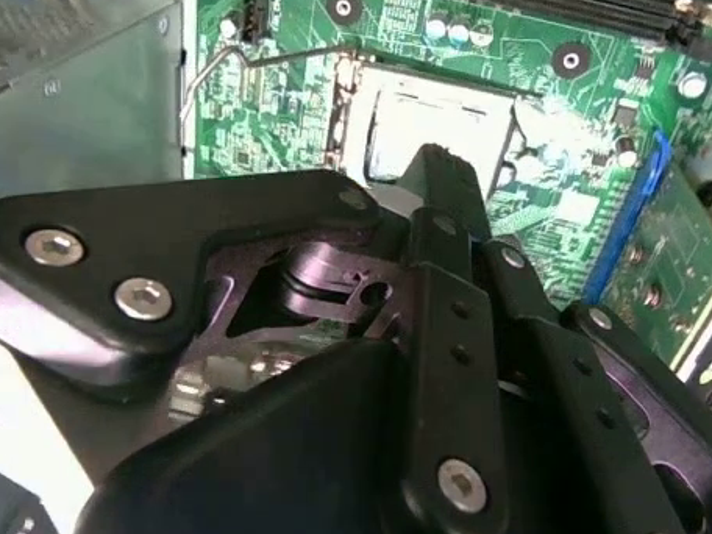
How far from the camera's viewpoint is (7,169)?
150 mm

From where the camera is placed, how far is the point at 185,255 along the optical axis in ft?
0.271

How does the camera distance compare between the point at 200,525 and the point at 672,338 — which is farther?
the point at 672,338

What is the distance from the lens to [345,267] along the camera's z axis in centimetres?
11.2

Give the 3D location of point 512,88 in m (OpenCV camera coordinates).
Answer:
(0.052, -0.059, 0.199)

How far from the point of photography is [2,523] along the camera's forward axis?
0.625ft

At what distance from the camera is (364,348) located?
0.287 ft

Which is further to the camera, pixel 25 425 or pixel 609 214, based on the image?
pixel 609 214

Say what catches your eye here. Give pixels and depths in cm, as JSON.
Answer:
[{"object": "cpu", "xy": [416, 111], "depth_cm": 20.4}]

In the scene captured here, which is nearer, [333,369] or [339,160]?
[333,369]

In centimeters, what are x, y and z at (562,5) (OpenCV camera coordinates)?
(6.2, -7.9, 17.8)

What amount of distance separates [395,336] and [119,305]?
3.9cm

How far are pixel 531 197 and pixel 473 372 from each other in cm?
15.3

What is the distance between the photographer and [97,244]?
0.078 meters

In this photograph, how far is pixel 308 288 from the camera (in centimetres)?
11.3

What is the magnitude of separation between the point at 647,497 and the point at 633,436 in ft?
0.036

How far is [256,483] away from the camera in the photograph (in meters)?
0.063

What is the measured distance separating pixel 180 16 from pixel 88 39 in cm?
5.4
